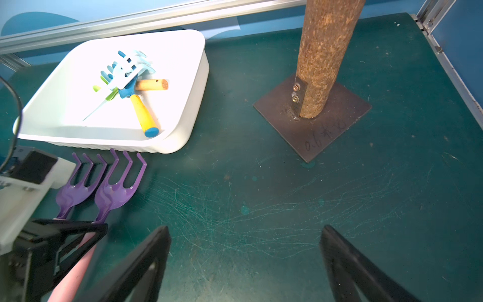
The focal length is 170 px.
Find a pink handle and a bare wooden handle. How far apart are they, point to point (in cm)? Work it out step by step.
Pink handle: pixel (64, 292), depth: about 22.9 cm
Bare wooden handle: pixel (143, 84), depth: about 39.1 cm
Gap in the image plane: about 31.6 cm
Depth gap = 39.1 - 22.9 = 16.2 cm
Distance = sqrt(gap in the image plane^2 + depth gap^2) = sqrt(31.6^2 + 16.2^2) = 35.5 cm
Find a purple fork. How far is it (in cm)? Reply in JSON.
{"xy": [113, 195], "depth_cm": 29.7}
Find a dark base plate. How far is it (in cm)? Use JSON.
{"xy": [309, 134], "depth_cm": 28.8}
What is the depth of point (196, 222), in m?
0.258
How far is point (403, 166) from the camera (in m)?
0.242
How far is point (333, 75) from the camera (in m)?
0.216
